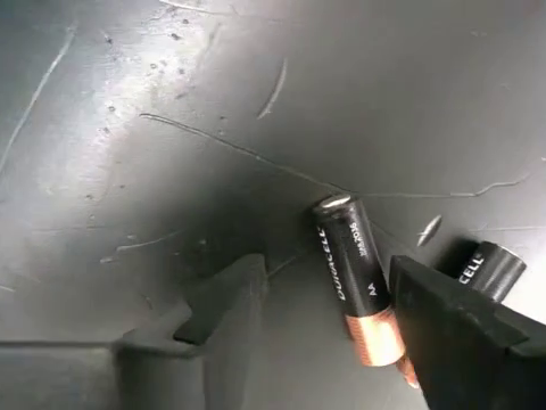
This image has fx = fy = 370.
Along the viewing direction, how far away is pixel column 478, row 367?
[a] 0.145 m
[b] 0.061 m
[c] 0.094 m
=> b
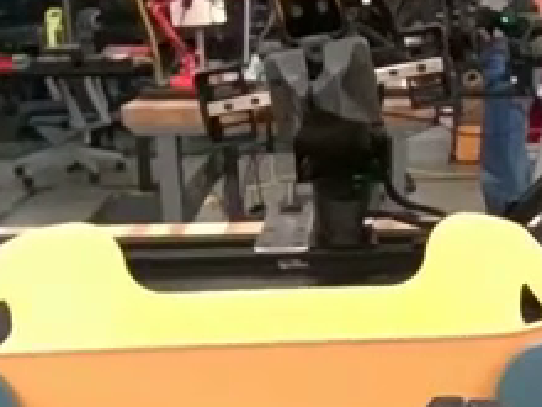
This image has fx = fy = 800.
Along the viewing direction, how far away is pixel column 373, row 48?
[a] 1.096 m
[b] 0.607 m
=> b
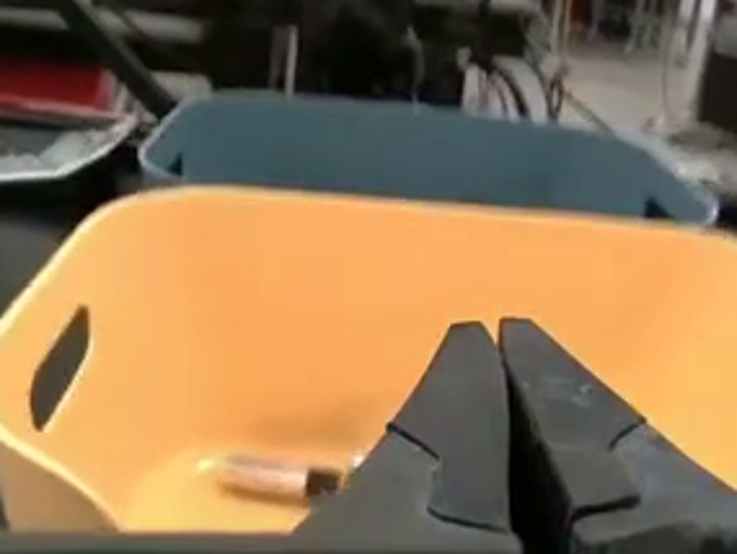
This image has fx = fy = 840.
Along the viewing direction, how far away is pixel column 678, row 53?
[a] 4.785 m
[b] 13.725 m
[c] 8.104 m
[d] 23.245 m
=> a
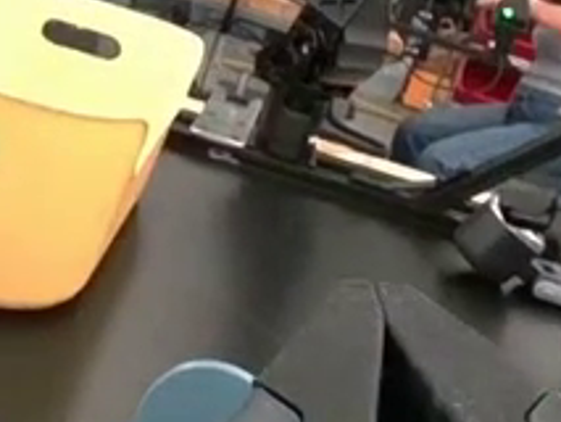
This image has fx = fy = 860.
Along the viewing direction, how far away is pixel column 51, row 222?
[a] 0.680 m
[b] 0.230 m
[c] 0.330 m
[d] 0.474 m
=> d
